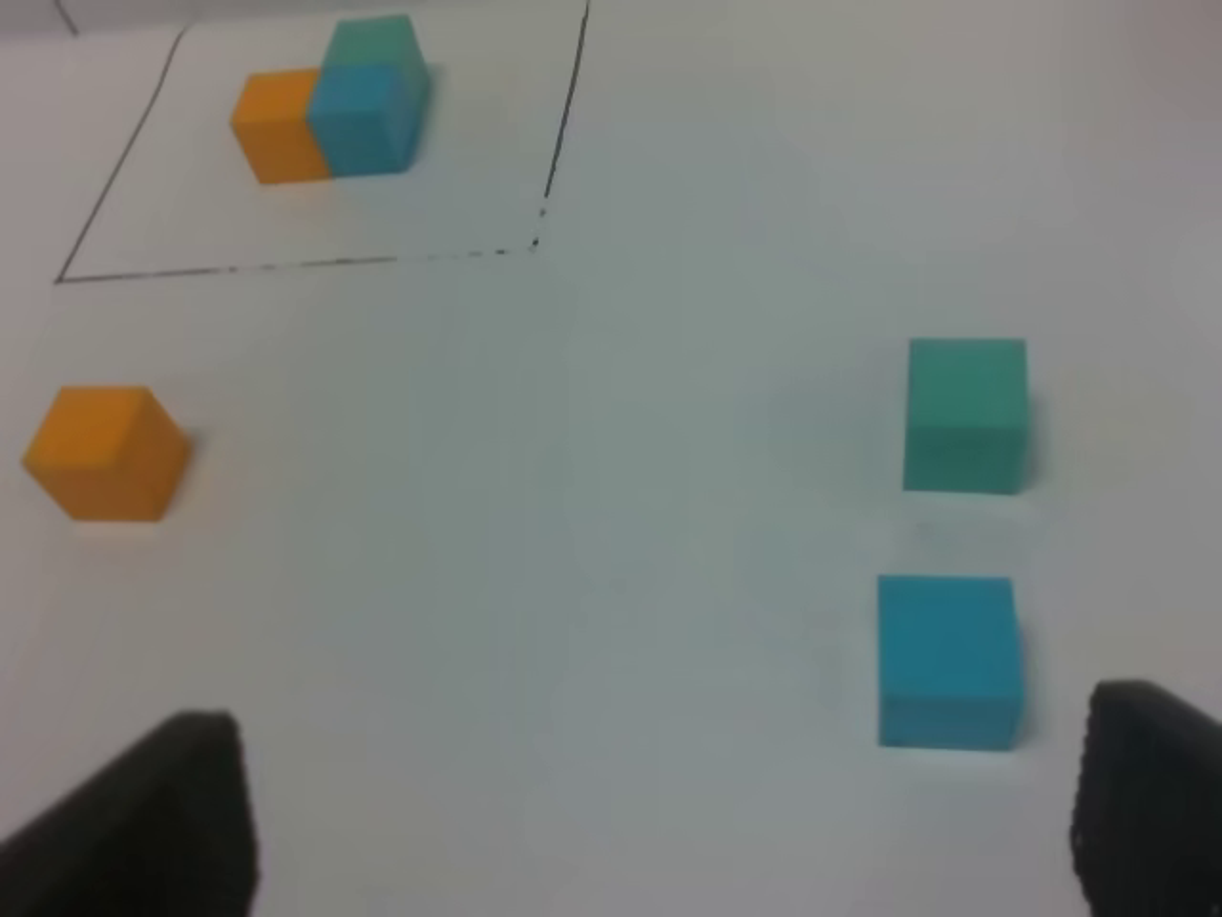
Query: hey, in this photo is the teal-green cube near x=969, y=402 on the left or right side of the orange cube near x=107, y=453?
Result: right
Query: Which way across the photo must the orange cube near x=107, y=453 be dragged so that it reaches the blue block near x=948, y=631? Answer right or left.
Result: right
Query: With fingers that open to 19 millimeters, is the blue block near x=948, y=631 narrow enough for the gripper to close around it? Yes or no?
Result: no
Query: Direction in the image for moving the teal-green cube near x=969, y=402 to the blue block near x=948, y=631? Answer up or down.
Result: down
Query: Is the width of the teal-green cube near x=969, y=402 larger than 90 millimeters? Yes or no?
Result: no
